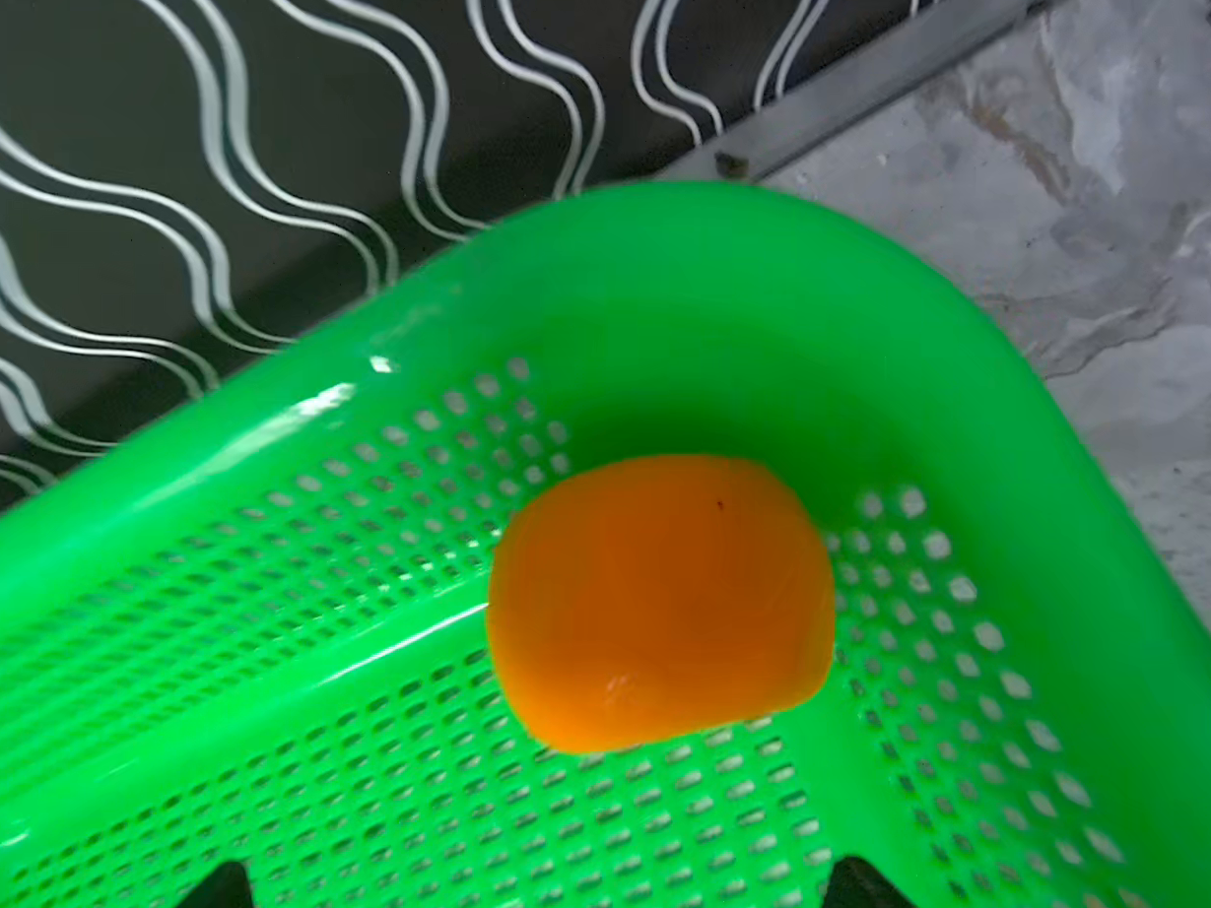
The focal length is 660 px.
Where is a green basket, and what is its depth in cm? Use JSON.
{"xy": [176, 680], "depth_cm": 19.0}
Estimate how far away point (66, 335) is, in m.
0.220
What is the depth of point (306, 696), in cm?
21.2
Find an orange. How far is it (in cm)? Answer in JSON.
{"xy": [663, 594], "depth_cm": 11.7}
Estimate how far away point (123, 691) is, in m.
0.186
